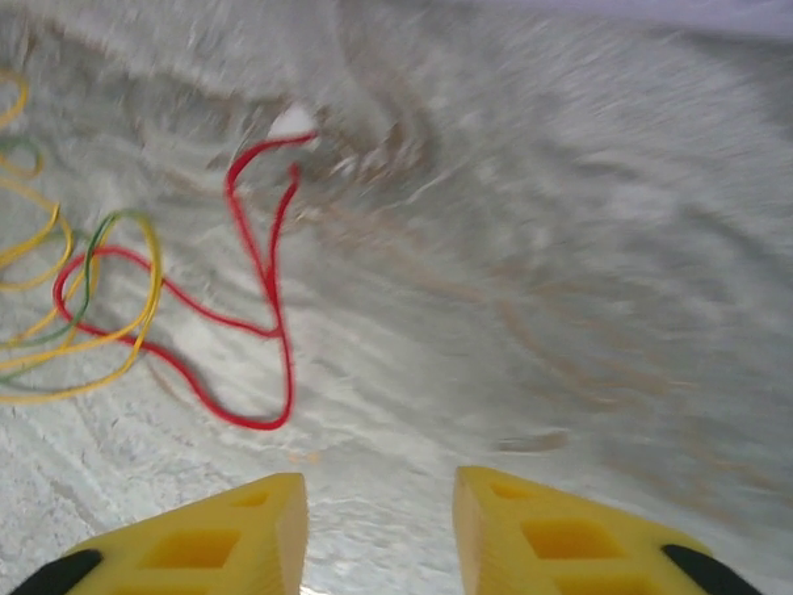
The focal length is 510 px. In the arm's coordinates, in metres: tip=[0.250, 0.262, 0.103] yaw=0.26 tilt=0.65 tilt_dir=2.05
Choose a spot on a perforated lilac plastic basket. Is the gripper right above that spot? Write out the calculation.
Perforated lilac plastic basket: at (747, 9)
Spot straight below the gripper: (422, 448)
Gap right in the image ≈ 0.115 m
Gap up in the image ≈ 0.139 m
Image right, in the arm's axes = (cos(yaw), sin(yaw)) = (cos(0.26), sin(0.26)) = (0.966, 0.257)
Image up, in the arm's axes = (-sin(yaw), cos(yaw)) = (-0.257, 0.966)
Move = gap right · image right + gap up · image up = 0.115 · (0.966, 0.257) + 0.139 · (-0.257, 0.966) = (0.075, 0.164) m
Target = tip + move = (0.250, 0.262) + (0.075, 0.164) = (0.325, 0.426) m
Distance to move = √(0.075² + 0.164²) = 0.180 m
Lined up (within 0.02 m)? 0.180 ≥ 0.02, so no
